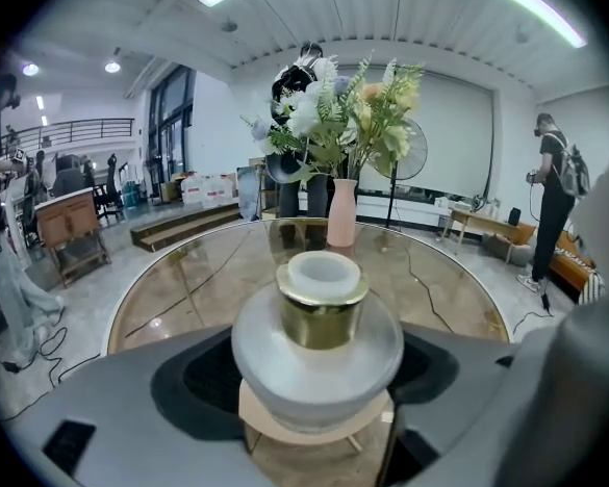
**Question:** From this vantage point, how far off is the spot at pixel (425, 174) (m)? A rough figure will do. Digits only.
**Answer:** 1.9

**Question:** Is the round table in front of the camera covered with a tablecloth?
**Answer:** No, the tabletop is bare.

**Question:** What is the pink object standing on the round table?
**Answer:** It is a vase.

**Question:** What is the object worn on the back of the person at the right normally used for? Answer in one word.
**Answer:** Carrying

